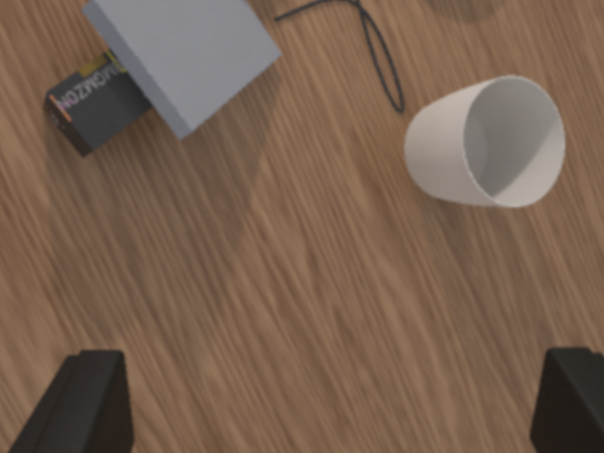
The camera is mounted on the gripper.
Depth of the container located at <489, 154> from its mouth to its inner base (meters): 0.087
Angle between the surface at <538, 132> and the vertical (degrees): 2
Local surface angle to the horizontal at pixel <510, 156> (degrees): 84
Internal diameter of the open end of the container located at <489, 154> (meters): 0.104
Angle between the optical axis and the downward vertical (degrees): 24
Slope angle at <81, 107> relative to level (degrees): 0
